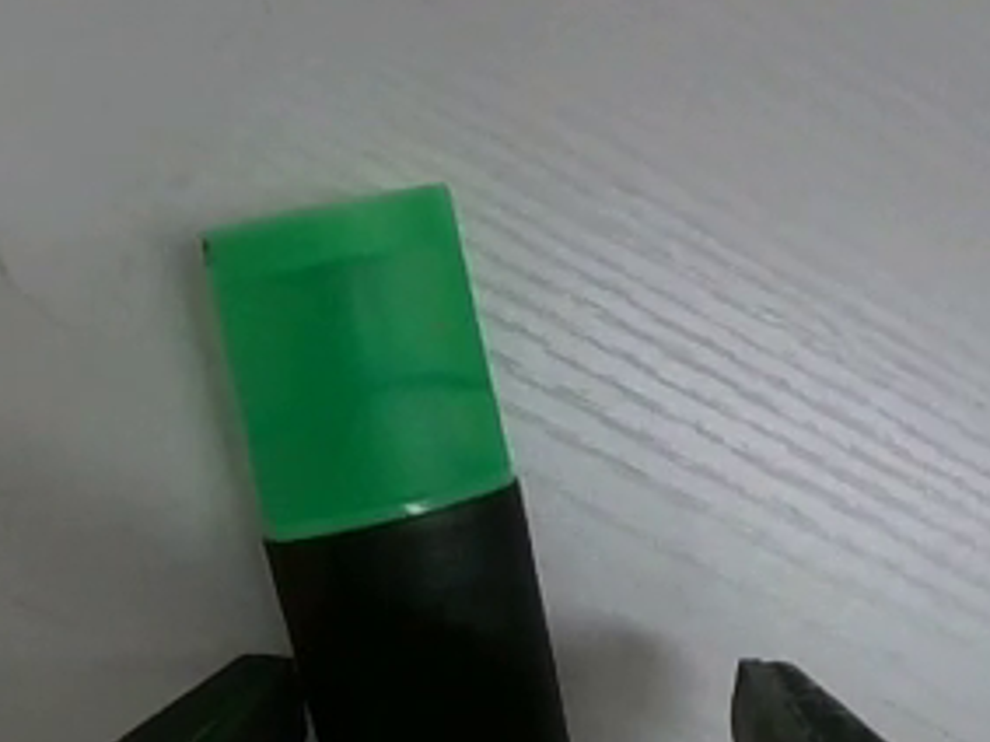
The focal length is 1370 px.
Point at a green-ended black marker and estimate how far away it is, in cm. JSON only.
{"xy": [341, 306], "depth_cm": 13.4}
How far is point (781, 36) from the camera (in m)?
0.16
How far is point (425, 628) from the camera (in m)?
0.14
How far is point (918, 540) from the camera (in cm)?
16.8
